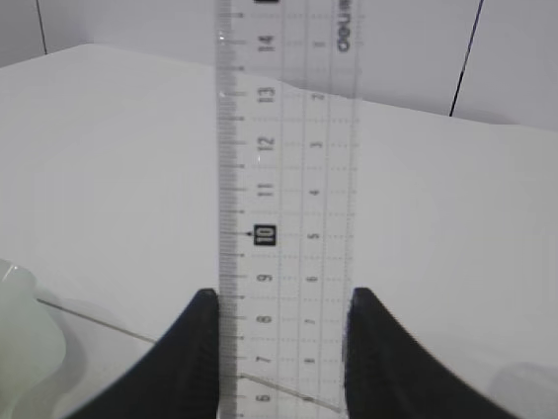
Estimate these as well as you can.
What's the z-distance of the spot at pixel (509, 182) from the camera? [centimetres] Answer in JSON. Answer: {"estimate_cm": 56.3}
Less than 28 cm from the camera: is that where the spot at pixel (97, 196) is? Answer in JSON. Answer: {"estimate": false}
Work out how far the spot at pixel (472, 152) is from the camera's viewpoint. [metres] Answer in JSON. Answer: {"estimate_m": 0.631}
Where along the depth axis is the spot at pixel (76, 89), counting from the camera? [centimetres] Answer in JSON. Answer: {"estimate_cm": 73.9}
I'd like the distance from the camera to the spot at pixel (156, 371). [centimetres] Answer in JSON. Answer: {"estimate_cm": 8.3}
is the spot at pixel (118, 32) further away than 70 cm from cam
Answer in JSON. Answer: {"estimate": true}
